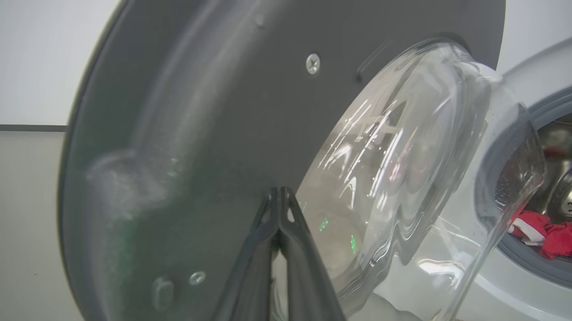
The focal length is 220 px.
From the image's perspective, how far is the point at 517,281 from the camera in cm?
38.4

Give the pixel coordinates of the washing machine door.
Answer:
(200, 111)
